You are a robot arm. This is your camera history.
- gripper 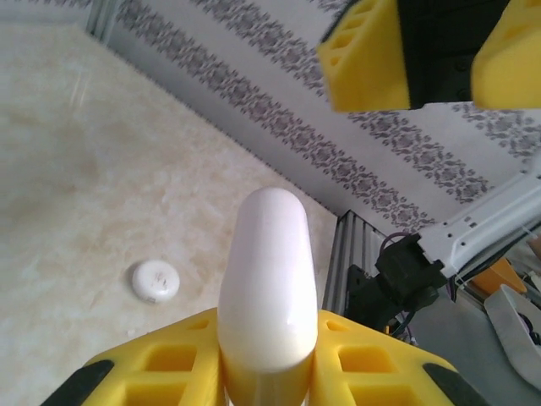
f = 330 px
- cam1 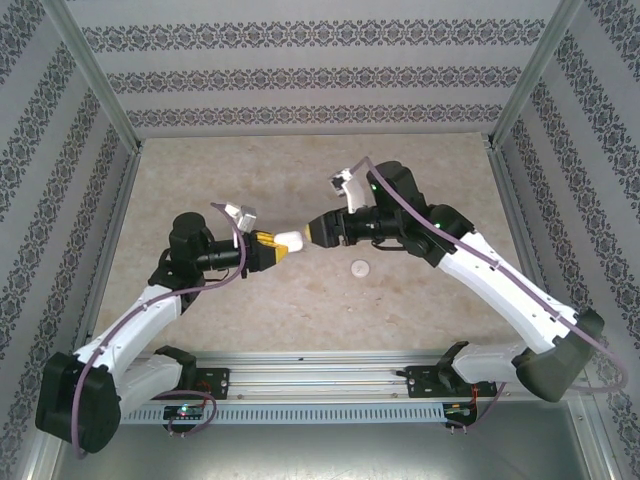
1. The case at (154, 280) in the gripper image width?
5.0 cm
